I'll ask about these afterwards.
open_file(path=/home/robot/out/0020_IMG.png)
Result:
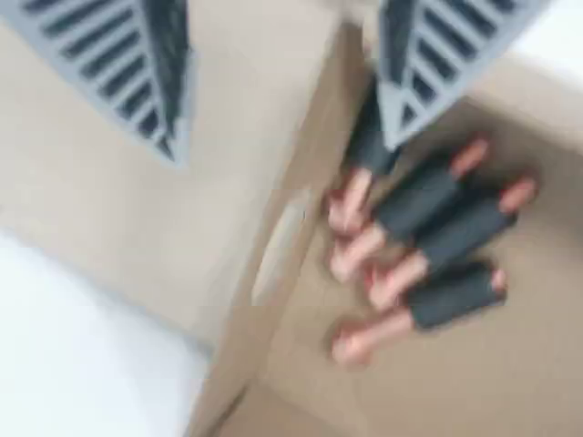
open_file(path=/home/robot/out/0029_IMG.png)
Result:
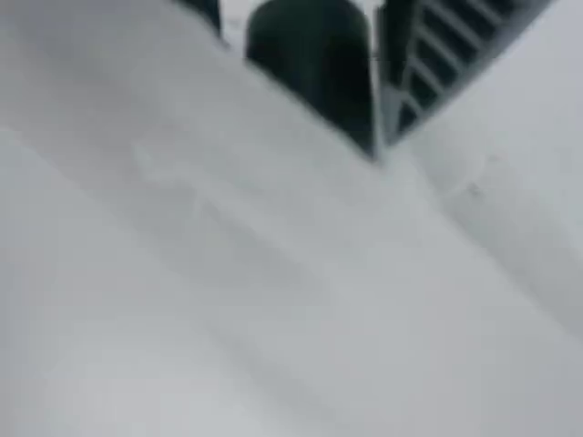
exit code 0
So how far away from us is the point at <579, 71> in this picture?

Roughly 4.4 inches from the viewpoint.

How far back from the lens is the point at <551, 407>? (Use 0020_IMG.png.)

The camera is 8.2 inches from the point at <551, 407>.

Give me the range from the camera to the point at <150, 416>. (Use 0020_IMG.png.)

Roughly 9.7 inches.

